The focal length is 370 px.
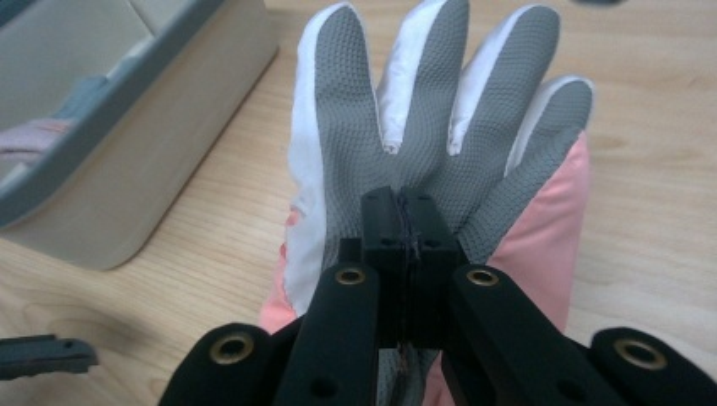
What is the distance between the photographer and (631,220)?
0.640ft

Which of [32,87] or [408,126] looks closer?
[408,126]

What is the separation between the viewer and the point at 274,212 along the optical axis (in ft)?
0.795

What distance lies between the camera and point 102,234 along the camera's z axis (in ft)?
0.707

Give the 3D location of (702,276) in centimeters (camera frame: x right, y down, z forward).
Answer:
(16.5, 3.5, 17.5)

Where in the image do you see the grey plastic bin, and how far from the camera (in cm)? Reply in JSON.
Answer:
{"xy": [127, 144], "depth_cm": 21.2}

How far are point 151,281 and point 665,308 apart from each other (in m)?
0.281

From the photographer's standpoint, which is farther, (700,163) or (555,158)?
(700,163)

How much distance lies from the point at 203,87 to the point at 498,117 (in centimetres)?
20.9

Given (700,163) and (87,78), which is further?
(87,78)

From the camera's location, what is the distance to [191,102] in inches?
9.91

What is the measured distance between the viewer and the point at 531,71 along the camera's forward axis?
0.133 meters

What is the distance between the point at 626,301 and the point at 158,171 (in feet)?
0.906

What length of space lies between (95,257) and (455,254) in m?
0.233

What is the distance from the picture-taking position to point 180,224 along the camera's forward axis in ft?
0.826

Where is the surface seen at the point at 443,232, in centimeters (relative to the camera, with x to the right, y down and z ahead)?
(2.0, 0.7, 8.4)

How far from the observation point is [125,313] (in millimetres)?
222

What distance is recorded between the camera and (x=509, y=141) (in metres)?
0.138
